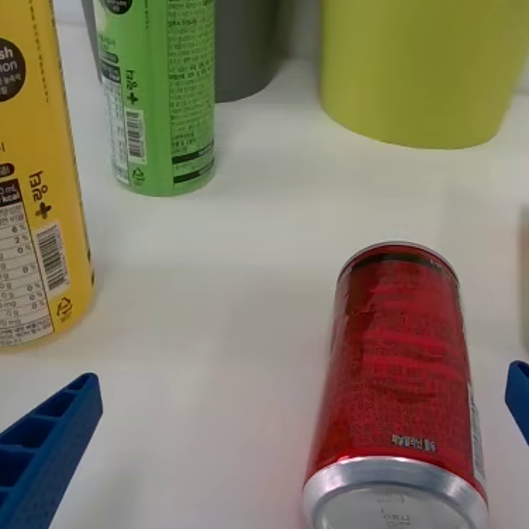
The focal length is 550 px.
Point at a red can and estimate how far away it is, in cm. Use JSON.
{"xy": [397, 452], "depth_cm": 14.3}
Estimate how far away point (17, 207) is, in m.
0.191
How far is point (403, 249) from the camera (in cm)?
21.8
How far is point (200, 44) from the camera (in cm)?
29.4
